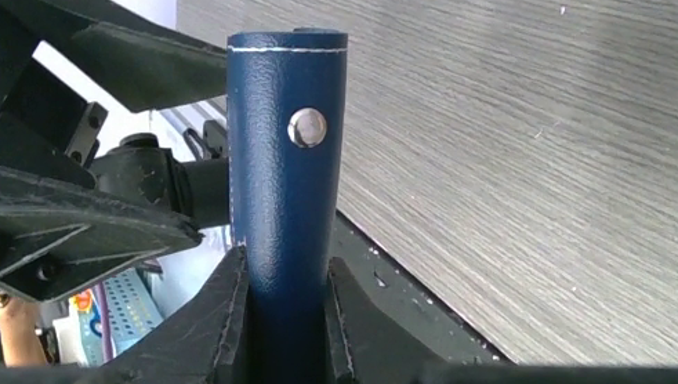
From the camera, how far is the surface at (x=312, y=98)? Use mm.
99mm.

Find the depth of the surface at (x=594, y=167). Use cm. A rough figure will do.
26cm.

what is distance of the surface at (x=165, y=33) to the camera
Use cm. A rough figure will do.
22cm.

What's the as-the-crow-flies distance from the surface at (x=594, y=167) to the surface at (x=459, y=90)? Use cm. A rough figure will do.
9cm.

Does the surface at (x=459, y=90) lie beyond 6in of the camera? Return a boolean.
True

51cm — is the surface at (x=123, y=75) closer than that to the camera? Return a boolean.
True

